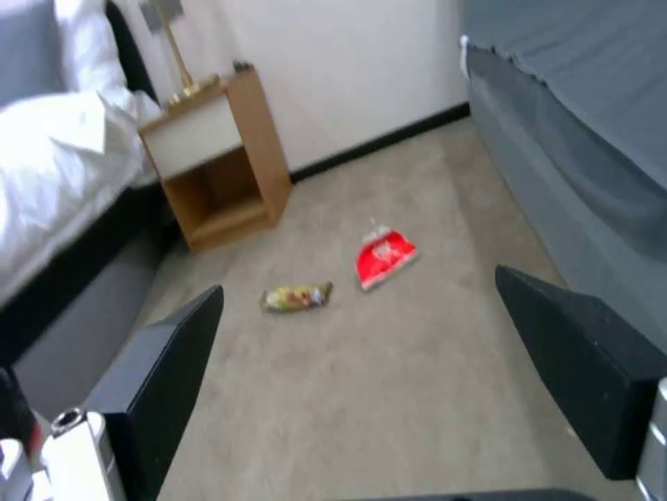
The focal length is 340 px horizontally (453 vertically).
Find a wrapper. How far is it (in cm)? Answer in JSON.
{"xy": [297, 296], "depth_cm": 92.4}
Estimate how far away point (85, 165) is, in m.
1.04
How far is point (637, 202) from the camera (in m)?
0.31
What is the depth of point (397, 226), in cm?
102.1
